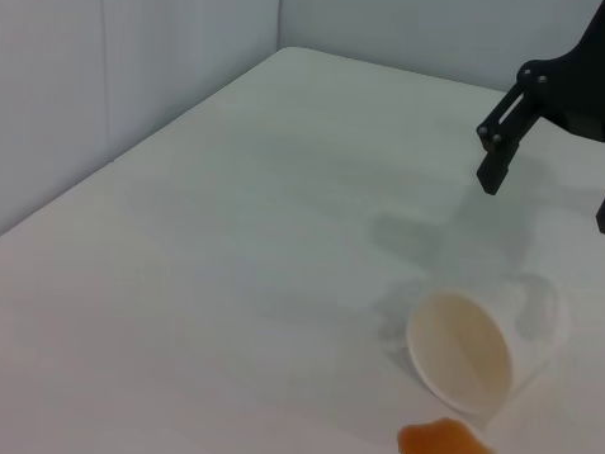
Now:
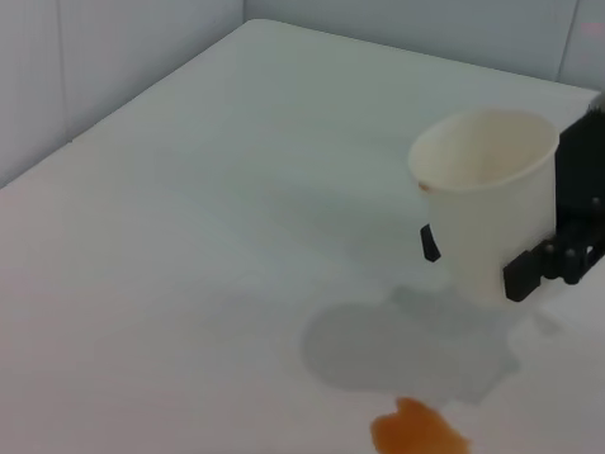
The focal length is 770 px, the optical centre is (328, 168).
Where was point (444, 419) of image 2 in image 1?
[470, 429]
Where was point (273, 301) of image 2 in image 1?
[304, 314]
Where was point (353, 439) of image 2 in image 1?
[380, 446]
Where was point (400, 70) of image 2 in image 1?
[429, 96]
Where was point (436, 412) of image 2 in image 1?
[462, 423]
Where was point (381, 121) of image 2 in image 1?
[410, 144]
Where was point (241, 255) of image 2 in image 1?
[273, 270]
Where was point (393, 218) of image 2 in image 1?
[421, 238]
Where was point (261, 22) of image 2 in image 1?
[294, 50]
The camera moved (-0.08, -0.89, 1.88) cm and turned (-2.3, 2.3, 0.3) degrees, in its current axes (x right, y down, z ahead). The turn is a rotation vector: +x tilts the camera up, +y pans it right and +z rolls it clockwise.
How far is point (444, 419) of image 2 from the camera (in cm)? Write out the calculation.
Same point in image 1: (470, 429)
Lens distortion: small
Without the rotation = (470, 429) rotated by (2.3, -2.3, -0.3) degrees = (438, 393)
Shift in y = 393 − 419 = -26 px
Pixels from centre = 393 − 168 = 225 px
Depth = (focal length × move down − pixels from centre × move ahead) / shift = (770 × (-0.89) − 225 × 1.88) / (-26) = (-685.3 − 423) / (-26) = -1108.3 / (-26) = 42.6 cm
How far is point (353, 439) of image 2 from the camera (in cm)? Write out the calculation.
Same point in image 1: (380, 446)
Lens distortion: small
Without the rotation = (380, 446) rotated by (2.3, -2.3, -0.3) degrees = (350, 411)
Shift in y = 411 − 439 = -28 px
Pixels from centre = 411 − 168 = 243 px
Depth = (focal length × move down − pixels from centre × move ahead) / shift = (770 × (-0.89) − 243 × 1.88) / (-28) = (-685.3 − 456.84) / (-28) = -1142.14 / (-28) = 40.8 cm
